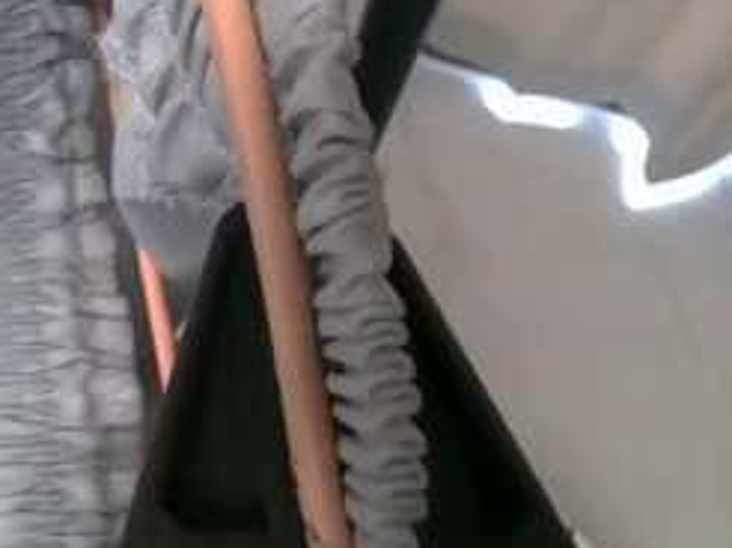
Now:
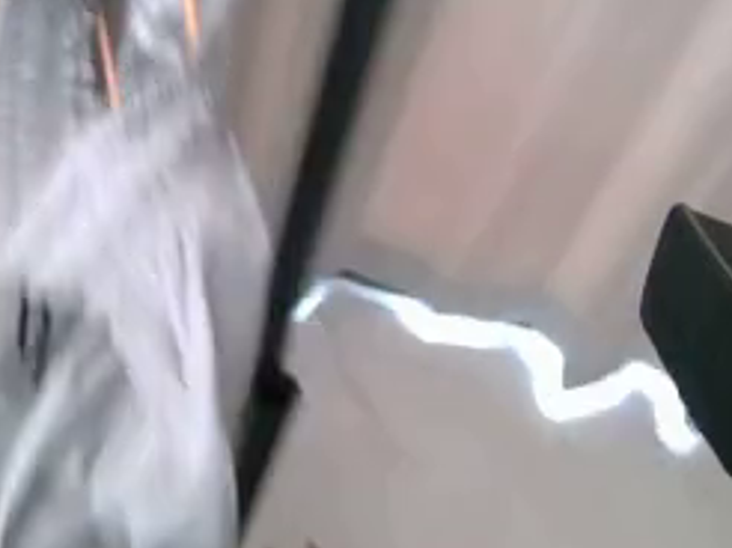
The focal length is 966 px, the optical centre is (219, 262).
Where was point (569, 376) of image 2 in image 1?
[657, 165]
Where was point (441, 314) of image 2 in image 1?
[523, 93]
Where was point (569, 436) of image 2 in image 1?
[648, 228]
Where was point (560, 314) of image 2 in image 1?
[657, 100]
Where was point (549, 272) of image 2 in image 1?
[649, 55]
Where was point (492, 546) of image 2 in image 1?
[556, 345]
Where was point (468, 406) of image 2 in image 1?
[544, 197]
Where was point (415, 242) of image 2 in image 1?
[500, 17]
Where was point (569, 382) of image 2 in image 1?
[657, 172]
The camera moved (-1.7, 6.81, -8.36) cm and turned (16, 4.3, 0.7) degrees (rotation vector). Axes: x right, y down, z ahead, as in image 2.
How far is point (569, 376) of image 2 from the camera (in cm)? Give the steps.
Same point in image 1: (657, 165)
Lens distortion: small
Without the rotation = (657, 165) rotated by (-16, -4.3, -0.7) degrees = (576, 431)
Shift in y = 431 - 376 = 55 px
Pixels from centre = 431 - 262 = 169 px
Depth = (focal length · move down - pixels from centre · move ahead) / shift = (966 · 6.81 - 169 · (-8.36)) / 55 = (6578.46 - (-1412.84)) / 55 = 7991.3 / 55 = 145.3 cm
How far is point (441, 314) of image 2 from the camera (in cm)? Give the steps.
Same point in image 1: (523, 93)
Lens distortion: small
Without the rotation = (523, 93) rotated by (-16, -4.3, -0.7) degrees = (442, 362)
Shift in y = 362 - 314 = 48 px
Pixels from centre = 362 - 262 = 100 px
Depth = (focal length · move down - pixels from centre · move ahead) / shift = (966 · 6.81 - 100 · (-8.36)) / 48 = (6578.46 - (-836)) / 48 = 7414.46 / 48 = 154.5 cm
